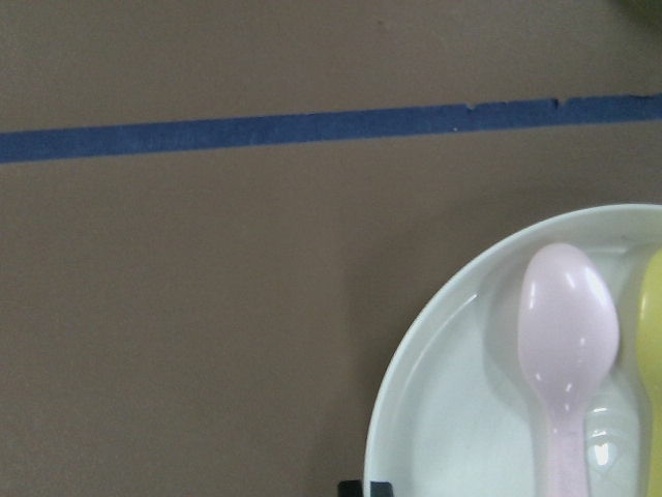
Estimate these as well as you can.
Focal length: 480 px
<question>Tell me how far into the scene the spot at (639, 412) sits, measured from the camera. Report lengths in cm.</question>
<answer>~15.9 centimeters</answer>
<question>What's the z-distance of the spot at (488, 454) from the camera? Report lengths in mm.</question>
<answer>~157 millimeters</answer>
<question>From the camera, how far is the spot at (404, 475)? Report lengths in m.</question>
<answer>~0.154 meters</answer>
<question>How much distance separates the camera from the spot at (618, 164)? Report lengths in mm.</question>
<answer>~168 millimeters</answer>
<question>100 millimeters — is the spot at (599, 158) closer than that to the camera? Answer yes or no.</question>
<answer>no</answer>
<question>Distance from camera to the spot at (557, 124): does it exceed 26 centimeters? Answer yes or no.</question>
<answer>no</answer>
